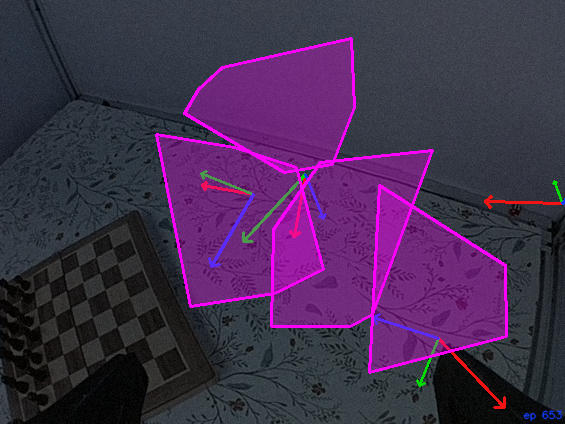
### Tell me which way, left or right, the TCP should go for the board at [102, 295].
left

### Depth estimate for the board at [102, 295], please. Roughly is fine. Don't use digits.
forty-two centimetres

